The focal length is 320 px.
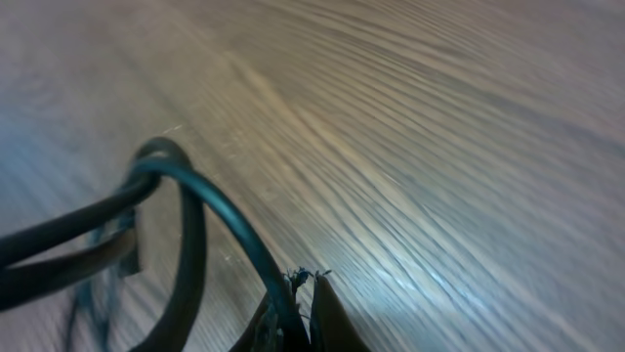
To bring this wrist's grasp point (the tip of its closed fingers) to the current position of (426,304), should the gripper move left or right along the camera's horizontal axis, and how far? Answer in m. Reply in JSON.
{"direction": "right", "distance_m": 0.066}

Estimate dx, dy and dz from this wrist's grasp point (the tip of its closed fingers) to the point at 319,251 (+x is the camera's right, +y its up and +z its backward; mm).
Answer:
(6, -15, -109)

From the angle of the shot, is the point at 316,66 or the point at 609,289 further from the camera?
the point at 316,66

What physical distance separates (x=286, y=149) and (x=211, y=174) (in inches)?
2.45

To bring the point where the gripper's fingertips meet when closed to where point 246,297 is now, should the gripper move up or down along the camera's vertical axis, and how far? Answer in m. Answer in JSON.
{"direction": "down", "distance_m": 0.044}

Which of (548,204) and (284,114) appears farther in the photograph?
(284,114)

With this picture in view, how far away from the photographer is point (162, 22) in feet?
1.142

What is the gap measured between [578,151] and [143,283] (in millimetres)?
301

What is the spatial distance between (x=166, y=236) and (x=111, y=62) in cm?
22.2

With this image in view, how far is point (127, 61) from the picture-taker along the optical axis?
0.331 meters

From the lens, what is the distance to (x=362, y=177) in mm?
220

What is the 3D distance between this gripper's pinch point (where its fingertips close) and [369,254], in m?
0.110

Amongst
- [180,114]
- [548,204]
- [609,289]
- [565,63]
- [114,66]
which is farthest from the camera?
[114,66]

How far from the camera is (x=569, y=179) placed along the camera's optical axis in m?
0.191

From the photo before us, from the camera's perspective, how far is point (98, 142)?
0.947 feet

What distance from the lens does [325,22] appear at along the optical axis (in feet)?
0.965

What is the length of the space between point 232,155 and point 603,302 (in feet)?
0.799

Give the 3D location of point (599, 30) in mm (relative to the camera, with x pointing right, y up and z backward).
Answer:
(212, 105, -231)

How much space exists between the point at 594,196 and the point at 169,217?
0.916 feet

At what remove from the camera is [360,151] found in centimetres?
22.9

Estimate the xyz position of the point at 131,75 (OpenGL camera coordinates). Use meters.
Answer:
(-0.181, 0.100, -0.319)

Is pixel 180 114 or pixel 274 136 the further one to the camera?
pixel 180 114

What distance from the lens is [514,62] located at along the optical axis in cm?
23.4

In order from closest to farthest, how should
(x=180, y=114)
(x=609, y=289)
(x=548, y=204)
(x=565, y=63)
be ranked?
(x=609, y=289) < (x=548, y=204) < (x=565, y=63) < (x=180, y=114)

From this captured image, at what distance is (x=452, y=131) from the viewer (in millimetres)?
221

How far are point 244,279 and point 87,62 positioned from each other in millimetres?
311

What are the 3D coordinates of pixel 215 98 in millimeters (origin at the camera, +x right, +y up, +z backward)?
(-84, 67, -281)
